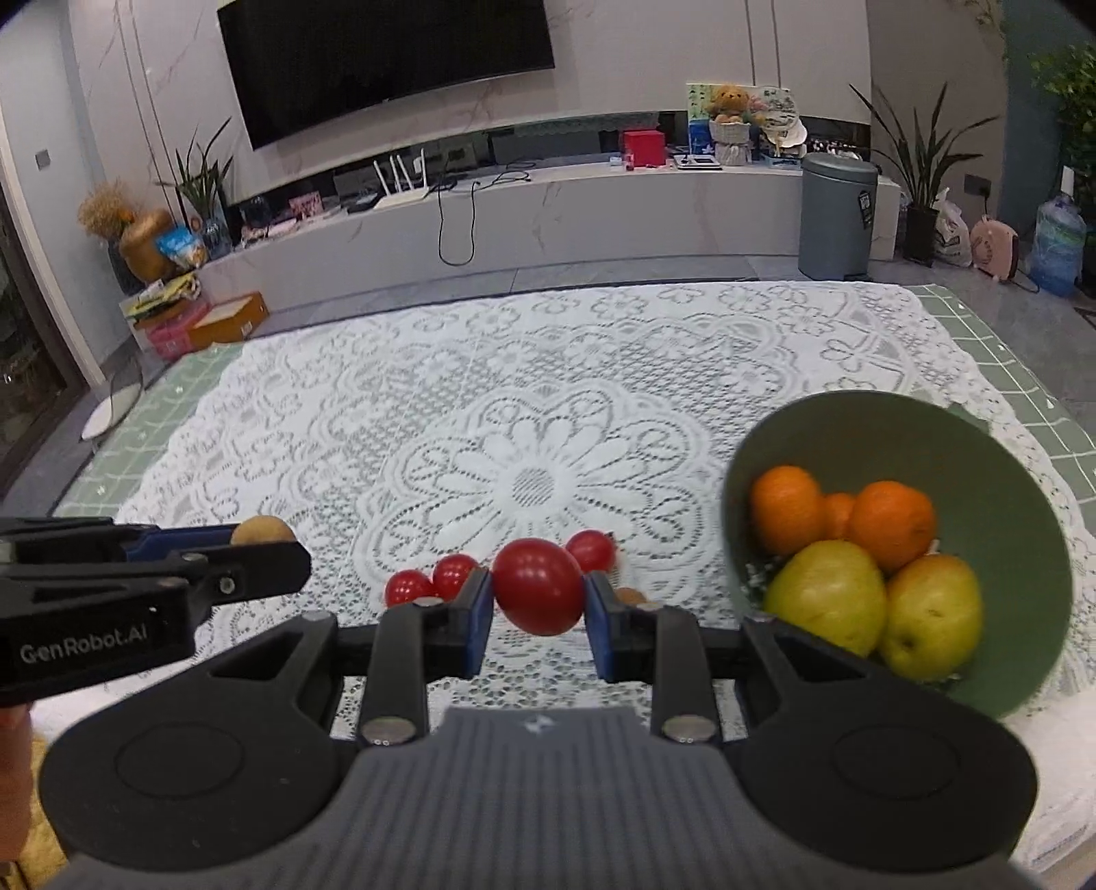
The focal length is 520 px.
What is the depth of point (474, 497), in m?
0.356
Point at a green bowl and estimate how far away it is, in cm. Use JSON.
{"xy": [854, 440], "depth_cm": 25.8}
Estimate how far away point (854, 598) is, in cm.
18.5
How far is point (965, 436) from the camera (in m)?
0.220
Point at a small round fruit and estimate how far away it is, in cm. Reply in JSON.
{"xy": [786, 496], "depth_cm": 23.1}
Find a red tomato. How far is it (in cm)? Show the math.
Pixel: (534, 576)
Opposite edges: (538, 539), (538, 634)
Apparent size = 634 - 539 = 95 px
Physical size ≈ 2.8 cm
Depth = focal length · physical size / apparent size = 520 · 2.8 / 95 = 15.3 cm
